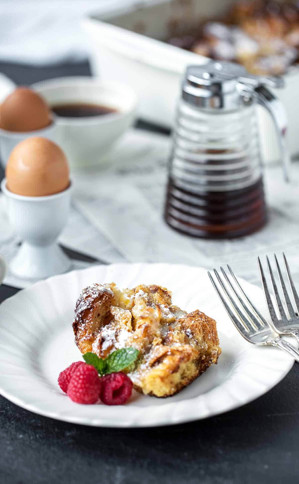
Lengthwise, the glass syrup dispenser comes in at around 14.2 centimeters.
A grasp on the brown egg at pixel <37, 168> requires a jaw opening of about 4.3 centimeters.
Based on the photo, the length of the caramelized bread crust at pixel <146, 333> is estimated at 9.4 centimeters.
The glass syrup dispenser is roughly 9.4 centimeters across.
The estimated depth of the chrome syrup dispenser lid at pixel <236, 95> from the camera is 73.0 centimeters.
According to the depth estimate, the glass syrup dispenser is 76.3 centimeters from the camera.
